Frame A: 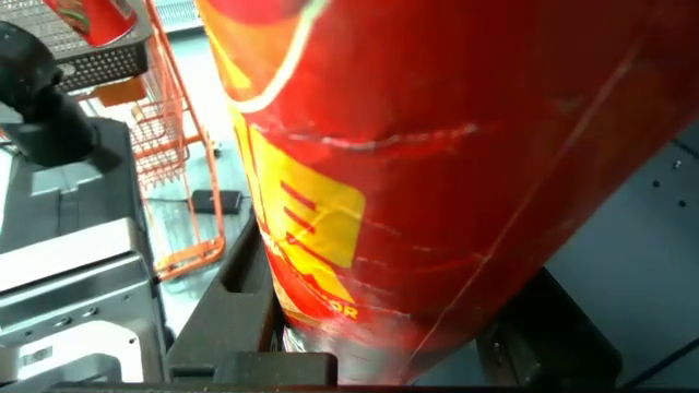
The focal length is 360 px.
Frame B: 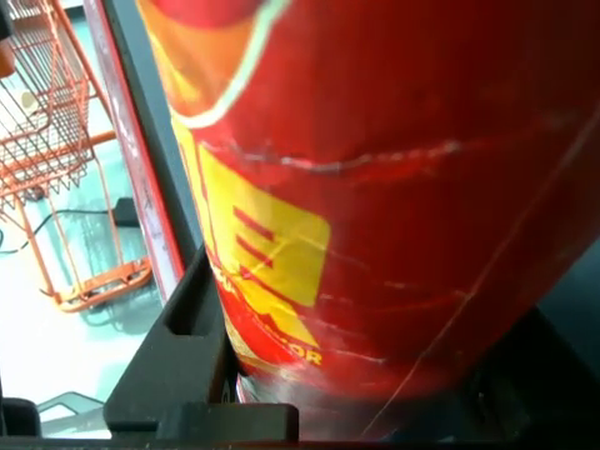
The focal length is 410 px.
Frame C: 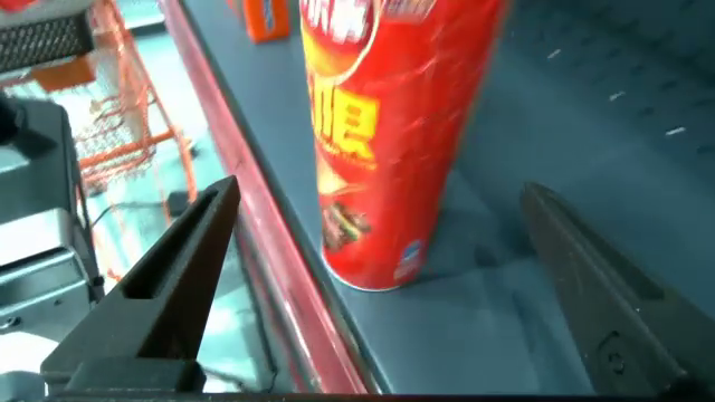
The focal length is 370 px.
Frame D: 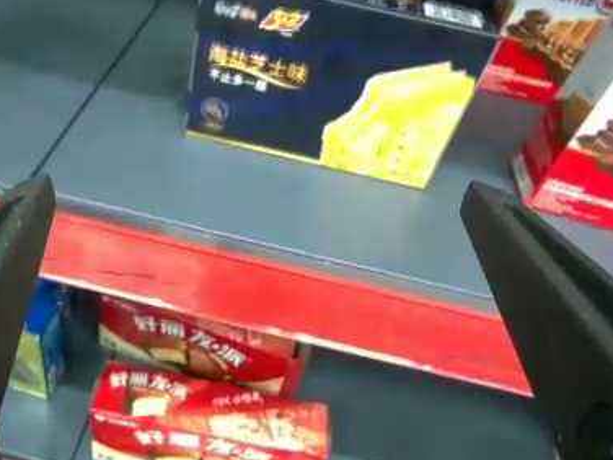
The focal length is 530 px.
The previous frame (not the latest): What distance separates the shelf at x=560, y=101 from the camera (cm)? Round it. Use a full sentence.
The depth of the shelf at x=560, y=101 is 35 cm.
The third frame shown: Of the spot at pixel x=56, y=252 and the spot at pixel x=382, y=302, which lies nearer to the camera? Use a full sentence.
Between the spot at pixel x=56, y=252 and the spot at pixel x=382, y=302, the one more in the foreground is the spot at pixel x=382, y=302.
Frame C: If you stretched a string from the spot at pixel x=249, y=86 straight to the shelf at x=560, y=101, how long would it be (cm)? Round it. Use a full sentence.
The segment joining the spot at pixel x=249, y=86 and the shelf at x=560, y=101 has a length of 30 cm.
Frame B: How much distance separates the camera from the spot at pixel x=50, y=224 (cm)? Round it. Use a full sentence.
The camera is separated from the spot at pixel x=50, y=224 by 137 cm.
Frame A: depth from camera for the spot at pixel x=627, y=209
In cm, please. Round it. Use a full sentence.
Looking through the camera, the spot at pixel x=627, y=209 is about 34 cm away.
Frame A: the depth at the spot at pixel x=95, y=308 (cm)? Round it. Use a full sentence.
The spot at pixel x=95, y=308 has a depth from the camera of 39 cm.
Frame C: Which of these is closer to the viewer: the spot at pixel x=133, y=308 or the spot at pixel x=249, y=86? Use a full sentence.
Checking the spot at pixel x=133, y=308 against the spot at pixel x=249, y=86, the one with less depth is the spot at pixel x=133, y=308.
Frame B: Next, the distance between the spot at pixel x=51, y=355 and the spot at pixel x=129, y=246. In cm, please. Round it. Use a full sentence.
The vector from the spot at pixel x=51, y=355 to the spot at pixel x=129, y=246 has a length of 37 cm.
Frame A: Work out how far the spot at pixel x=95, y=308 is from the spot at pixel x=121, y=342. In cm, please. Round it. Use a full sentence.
In the real scene, the spot at pixel x=95, y=308 and the spot at pixel x=121, y=342 are separated by 6 cm, point to point.
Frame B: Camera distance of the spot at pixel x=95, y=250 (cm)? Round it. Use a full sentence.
The camera is separated from the spot at pixel x=95, y=250 by 130 cm.
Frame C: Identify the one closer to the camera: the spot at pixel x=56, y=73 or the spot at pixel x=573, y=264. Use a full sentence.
Between the spot at pixel x=56, y=73 and the spot at pixel x=573, y=264, the one more in the foreground is the spot at pixel x=573, y=264.
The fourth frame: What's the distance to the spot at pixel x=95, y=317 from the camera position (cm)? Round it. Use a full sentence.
The spot at pixel x=95, y=317 lies at roughly 63 cm from the camera.
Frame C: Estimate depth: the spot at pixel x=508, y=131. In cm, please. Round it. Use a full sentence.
Seen from the camera, the spot at pixel x=508, y=131 lies at a depth of 32 cm.
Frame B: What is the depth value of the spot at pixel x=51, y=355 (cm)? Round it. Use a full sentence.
Along the camera's viewing axis, the spot at pixel x=51, y=355 is 116 cm out.
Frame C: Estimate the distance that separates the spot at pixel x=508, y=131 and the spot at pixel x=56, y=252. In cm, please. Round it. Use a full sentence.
The direct distance between the spot at pixel x=508, y=131 and the spot at pixel x=56, y=252 works out to 44 cm.
